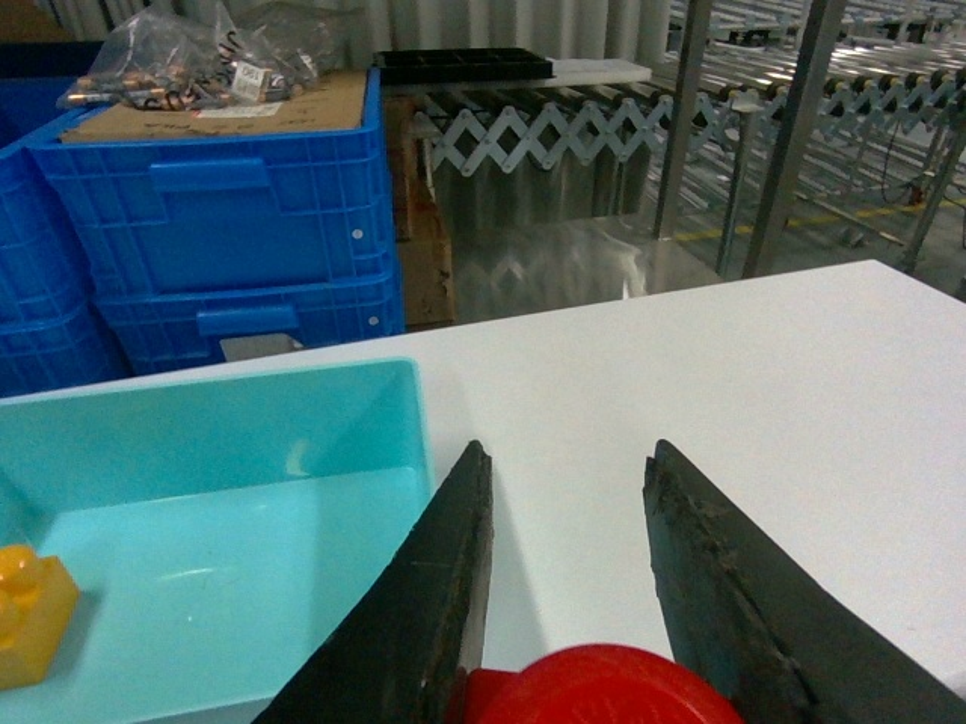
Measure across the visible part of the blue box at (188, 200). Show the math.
Real span ≈ 30.8 cm
Edge pixels: (71, 217), (386, 172)
Apparent span = √((386 − 71)² + (217 − 172)²) = 318 px
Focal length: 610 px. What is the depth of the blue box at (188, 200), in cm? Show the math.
Depth = focal length × real span / apparent span = 610 × 30.8 / 318 = 59.1 cm
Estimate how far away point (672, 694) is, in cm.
6.0
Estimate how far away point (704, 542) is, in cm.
7.6
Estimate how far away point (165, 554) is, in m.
0.413
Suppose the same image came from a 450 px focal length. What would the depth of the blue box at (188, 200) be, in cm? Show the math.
Depth = focal length × real span / apparent span = 450 × 30.8 / 318 = 43.6 cm
